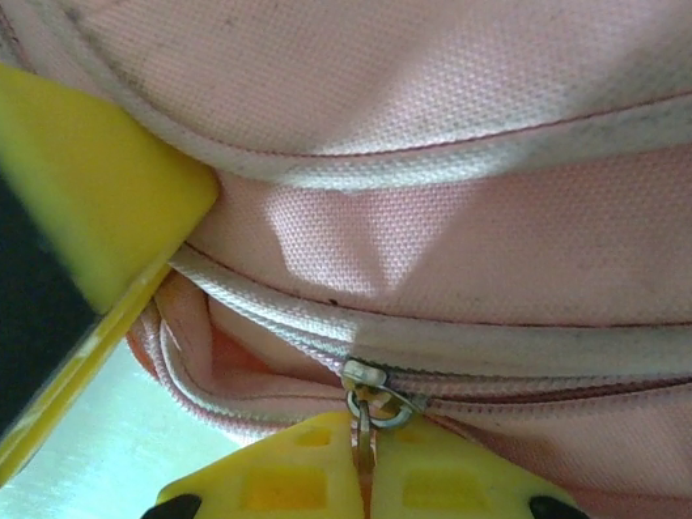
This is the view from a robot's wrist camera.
lens-to-slider located at (373, 381) distance: 8.1 centimetres.
estimated depth of the spot at pixel (260, 55): 7.1 centimetres.
the spot at pixel (162, 162) observed depth: 7.4 centimetres.
the spot at pixel (260, 55)–the slider located at (373, 381) distance: 5.1 centimetres.
